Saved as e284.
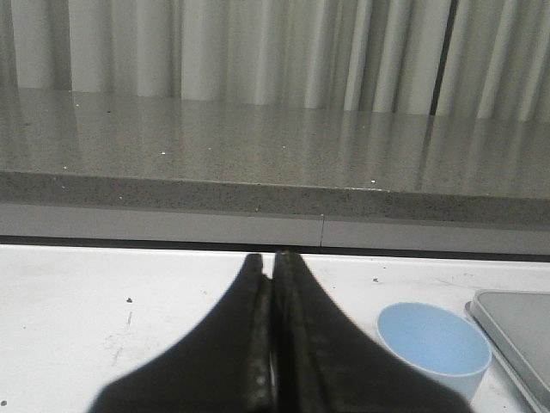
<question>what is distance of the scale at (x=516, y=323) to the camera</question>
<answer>39.0 cm.</answer>
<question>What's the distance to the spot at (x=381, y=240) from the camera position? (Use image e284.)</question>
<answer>57.1 cm.</answer>
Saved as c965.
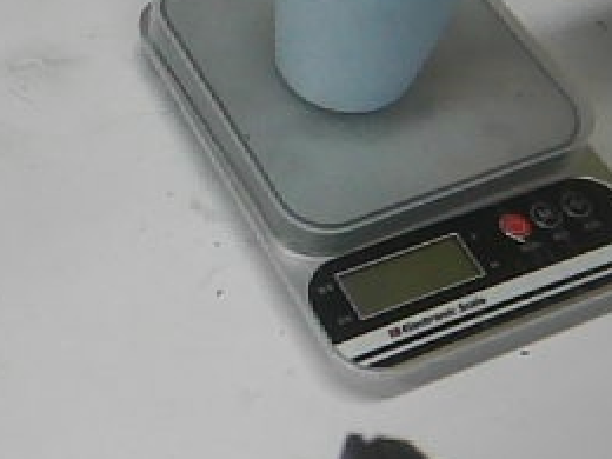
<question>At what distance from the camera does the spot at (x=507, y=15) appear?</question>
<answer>50.7 cm.</answer>
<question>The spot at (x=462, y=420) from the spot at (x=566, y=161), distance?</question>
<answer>11.7 cm.</answer>
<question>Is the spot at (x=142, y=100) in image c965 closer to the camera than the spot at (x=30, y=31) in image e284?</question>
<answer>Yes.</answer>
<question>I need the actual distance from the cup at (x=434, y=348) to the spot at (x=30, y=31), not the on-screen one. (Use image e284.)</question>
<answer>109.1 cm.</answer>
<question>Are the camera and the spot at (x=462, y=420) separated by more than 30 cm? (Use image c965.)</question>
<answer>Yes.</answer>
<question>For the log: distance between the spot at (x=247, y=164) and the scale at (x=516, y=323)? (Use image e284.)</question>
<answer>36.7 cm.</answer>
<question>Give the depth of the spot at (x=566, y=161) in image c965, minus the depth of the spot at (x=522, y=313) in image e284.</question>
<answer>7.2 cm.</answer>
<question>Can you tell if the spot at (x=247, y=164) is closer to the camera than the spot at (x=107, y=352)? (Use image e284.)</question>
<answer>No.</answer>
